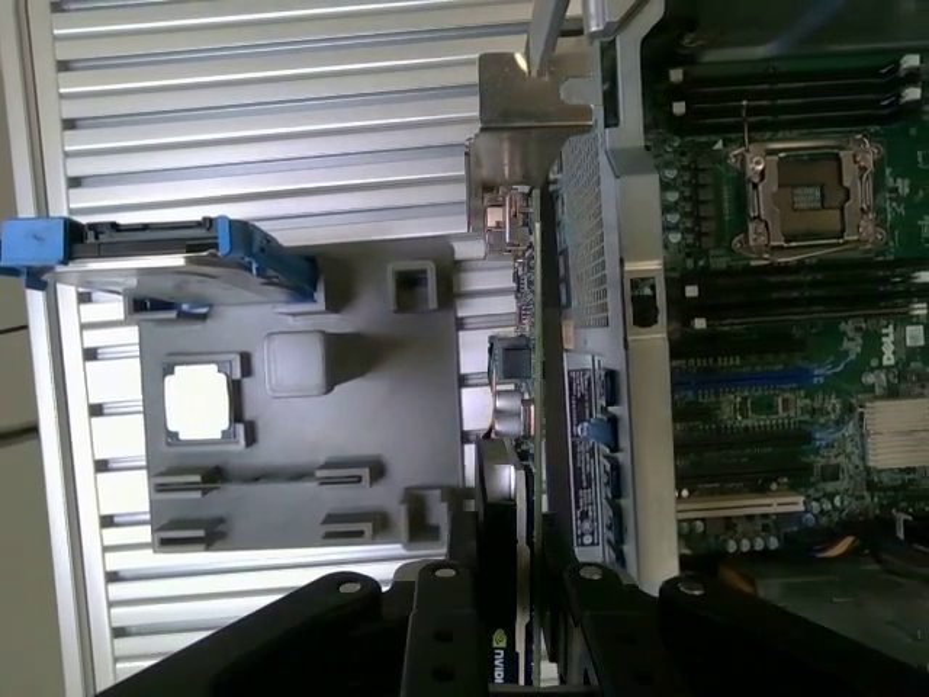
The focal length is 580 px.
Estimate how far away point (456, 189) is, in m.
0.396
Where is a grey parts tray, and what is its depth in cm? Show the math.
Location: (305, 424)
Edge pixels: (146, 410), (458, 392)
Size in pixels = √((458 − 146)² + (410 − 392)²) = 313 px
Real size ≈ 21.3 cm
Depth = focal length × real size / size in pixels = 580 × 21.3 / 313 = 39.5 cm
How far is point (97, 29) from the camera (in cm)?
39.3
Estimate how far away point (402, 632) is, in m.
0.105
